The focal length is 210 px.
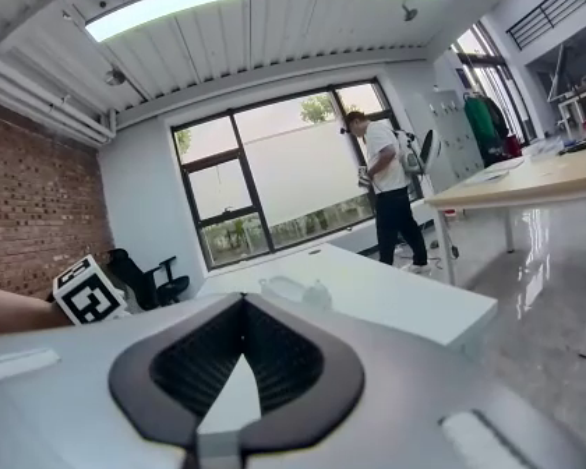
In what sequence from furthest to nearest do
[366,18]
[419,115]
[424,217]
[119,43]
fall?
[424,217], [419,115], [366,18], [119,43]

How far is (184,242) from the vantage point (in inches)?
93.03

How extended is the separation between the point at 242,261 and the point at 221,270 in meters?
0.293

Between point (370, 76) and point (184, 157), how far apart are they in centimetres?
311.9

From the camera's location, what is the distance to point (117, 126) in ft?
6.069

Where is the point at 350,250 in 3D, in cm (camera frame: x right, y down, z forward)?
(73.0, 21.0, 272.0)

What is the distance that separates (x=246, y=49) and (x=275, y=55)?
1.427 feet

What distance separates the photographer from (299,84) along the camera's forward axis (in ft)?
7.950

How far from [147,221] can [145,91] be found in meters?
1.650

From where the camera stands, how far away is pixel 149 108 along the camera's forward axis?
1914 mm

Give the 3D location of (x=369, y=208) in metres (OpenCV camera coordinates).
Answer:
(1.102, -0.347, 3.031)

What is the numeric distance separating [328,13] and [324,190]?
216.5cm

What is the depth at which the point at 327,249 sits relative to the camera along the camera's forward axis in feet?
3.030

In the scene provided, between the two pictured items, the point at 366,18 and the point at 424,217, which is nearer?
the point at 366,18

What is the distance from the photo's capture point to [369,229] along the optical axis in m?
2.732

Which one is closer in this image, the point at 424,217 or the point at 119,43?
the point at 119,43

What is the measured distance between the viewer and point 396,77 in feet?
8.629

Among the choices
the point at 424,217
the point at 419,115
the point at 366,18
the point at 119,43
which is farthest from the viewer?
the point at 424,217

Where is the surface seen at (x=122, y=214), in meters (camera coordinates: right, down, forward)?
(-2.154, -0.175, 2.113)

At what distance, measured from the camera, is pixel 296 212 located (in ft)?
9.220

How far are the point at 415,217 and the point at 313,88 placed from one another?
233.6 cm

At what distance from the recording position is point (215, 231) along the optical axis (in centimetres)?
264.3

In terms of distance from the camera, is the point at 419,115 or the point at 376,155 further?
the point at 419,115
